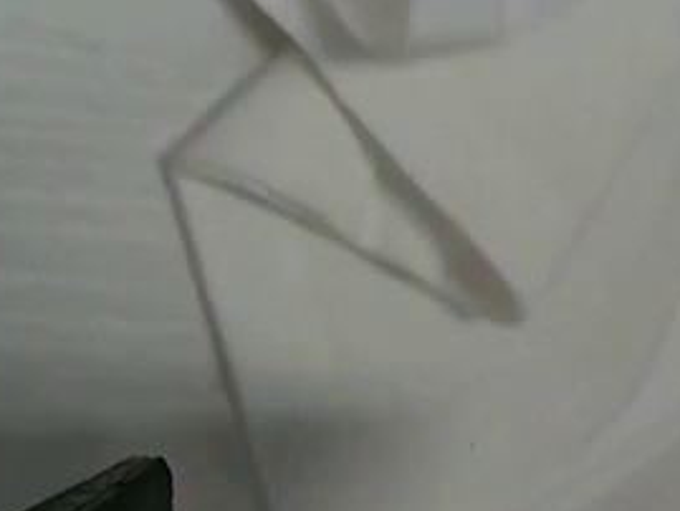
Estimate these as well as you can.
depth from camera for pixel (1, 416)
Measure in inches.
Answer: 6.8 in
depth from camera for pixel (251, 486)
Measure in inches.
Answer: 7.9 in
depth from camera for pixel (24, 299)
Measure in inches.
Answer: 6.7 in
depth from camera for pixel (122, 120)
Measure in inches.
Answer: 6.7 in
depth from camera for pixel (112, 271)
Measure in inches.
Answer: 6.9 in
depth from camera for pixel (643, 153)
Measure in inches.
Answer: 9.0 in
